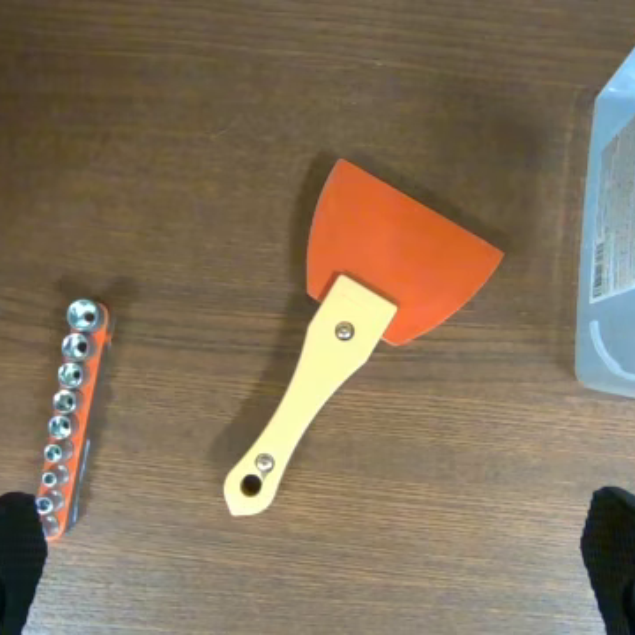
Input: How far does the hand have to reach forward to get level with the wooden handle located at (320, 374) (inches)? A rough figure will do. Don't use digits.
Output: Seven inches.
Input: For this frame, decide whether the end effector is aligned with the wooden handle located at (320, 374) to within 1 inch.
Output: No.
